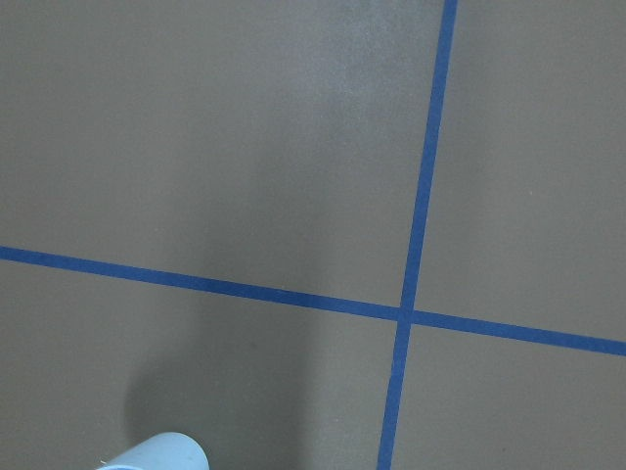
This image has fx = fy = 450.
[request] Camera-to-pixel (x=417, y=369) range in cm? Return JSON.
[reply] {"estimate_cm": 33.8}
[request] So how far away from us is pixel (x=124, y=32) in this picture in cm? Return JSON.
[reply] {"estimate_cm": 36.6}
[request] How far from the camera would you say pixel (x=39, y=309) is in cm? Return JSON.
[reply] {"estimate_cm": 35.6}
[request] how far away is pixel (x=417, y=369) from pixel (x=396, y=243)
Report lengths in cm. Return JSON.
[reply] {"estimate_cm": 9.6}
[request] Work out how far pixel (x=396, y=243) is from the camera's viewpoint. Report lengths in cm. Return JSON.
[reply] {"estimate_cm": 34.4}
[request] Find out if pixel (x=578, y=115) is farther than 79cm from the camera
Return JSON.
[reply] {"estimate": false}
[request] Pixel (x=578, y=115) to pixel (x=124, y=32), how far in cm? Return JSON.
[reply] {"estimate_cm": 36.3}
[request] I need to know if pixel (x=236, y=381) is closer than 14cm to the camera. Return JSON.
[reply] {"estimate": false}
